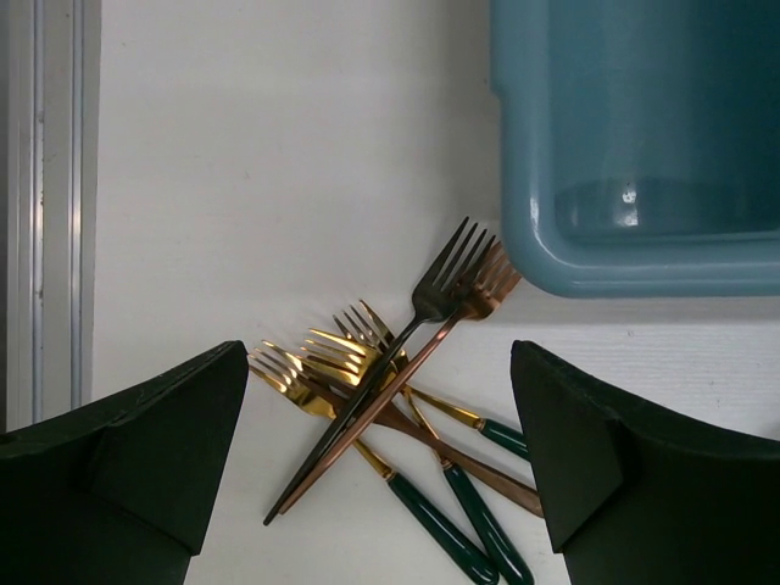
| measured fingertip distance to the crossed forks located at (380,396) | 5.1 in. |
